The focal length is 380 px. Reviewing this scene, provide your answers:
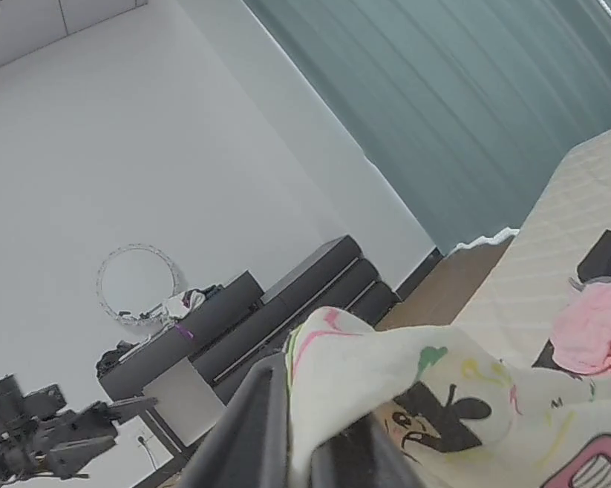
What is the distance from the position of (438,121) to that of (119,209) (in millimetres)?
1972

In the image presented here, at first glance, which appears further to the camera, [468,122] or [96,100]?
[96,100]

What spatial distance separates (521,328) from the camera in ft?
2.331

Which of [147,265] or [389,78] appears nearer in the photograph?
[389,78]

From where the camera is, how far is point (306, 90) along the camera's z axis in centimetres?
244.7

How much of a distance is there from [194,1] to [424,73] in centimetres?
170.0

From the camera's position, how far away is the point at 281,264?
260.1 cm

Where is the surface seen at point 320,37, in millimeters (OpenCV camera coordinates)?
(102, -1248, 2117)

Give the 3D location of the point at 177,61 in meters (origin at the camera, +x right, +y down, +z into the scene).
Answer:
(-0.968, -1.335, 2.554)

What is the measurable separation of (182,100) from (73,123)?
2.565ft

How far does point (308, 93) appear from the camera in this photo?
2.447 m

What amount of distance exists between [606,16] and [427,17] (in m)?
0.799

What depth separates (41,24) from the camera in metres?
2.007

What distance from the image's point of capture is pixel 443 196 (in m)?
2.246

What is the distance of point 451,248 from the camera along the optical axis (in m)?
2.490

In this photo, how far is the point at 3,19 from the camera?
5.701 feet

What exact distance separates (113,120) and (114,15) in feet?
3.127

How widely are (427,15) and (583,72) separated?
0.738m

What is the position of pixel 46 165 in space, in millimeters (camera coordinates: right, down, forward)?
(-1673, -441, 2133)

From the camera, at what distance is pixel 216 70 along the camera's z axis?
236.7cm

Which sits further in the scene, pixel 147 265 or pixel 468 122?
pixel 147 265
